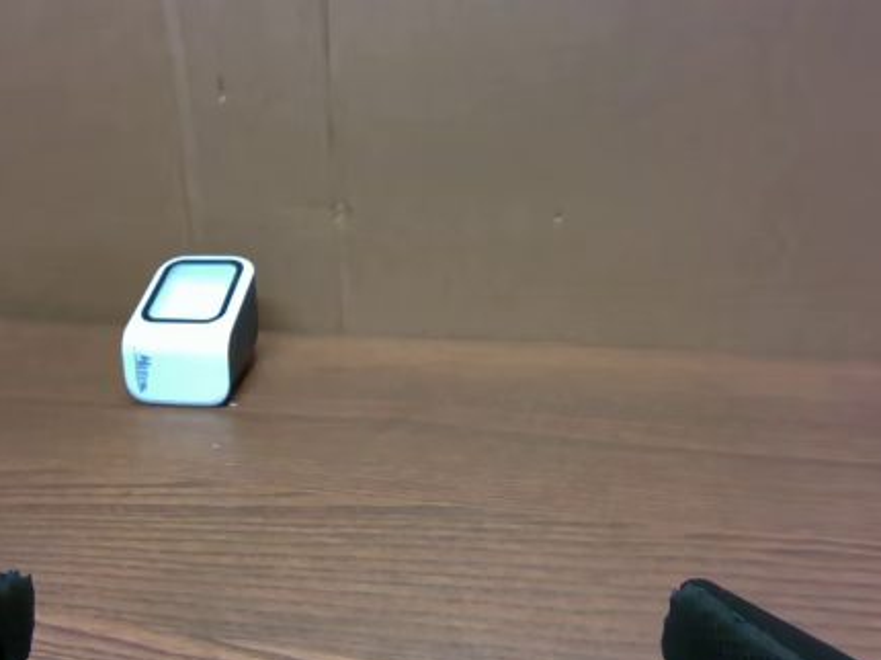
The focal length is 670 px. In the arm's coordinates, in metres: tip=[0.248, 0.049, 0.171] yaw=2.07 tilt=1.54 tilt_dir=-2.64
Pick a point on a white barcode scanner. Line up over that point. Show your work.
White barcode scanner: at (189, 331)
Going straight down, the gripper lands: below the image
Error right in the image ≈ -0.130 m
Error up in the image ≈ 0.400 m
Image right, in the arm's axes = (cos(yaw), sin(yaw)) = (cos(2.07), sin(2.07)) = (-0.479, 0.878)
Image up, in the arm's axes = (-sin(yaw), cos(yaw)) = (-0.878, -0.479)
Move = error right × image right + error up × image up = -0.130 × (-0.479, 0.878) + 0.400 × (-0.878, -0.479) = (-0.289, -0.306) m
Goal = tip + move = (0.248, 0.049) + (-0.289, -0.306) = (-0.041, -0.257) m
Distance to move = √((-0.289)² + (-0.306)²) = 0.421 m
Already lined up (within 0.02 m)? 0.421 ≥ 0.02, so no
